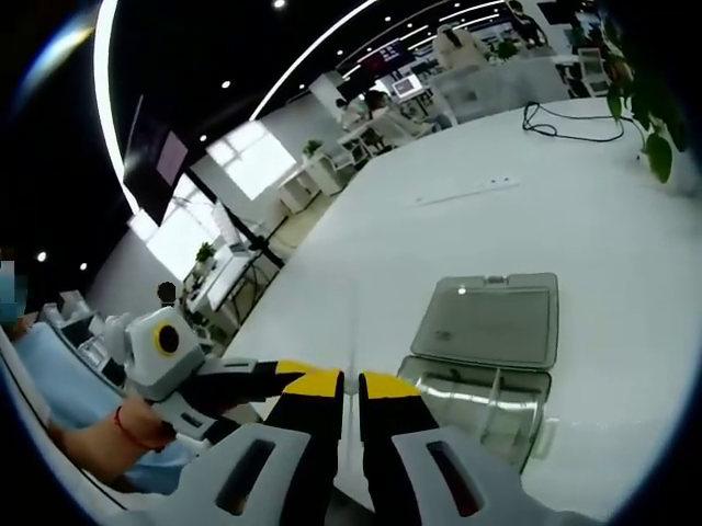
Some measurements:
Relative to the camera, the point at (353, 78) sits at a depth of 2674 millimetres.
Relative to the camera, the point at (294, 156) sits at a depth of 5208 millimetres.
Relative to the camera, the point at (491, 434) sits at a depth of 152 millimetres.
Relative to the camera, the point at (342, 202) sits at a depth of 922 millimetres.
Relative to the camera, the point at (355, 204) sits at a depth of 815 millimetres.
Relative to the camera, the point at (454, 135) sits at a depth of 742 millimetres.
